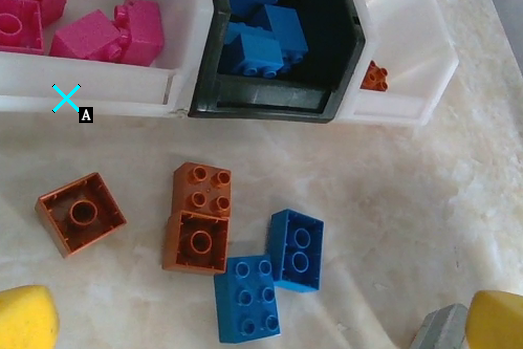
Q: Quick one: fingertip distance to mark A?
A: My estimate: 165 millimetres.
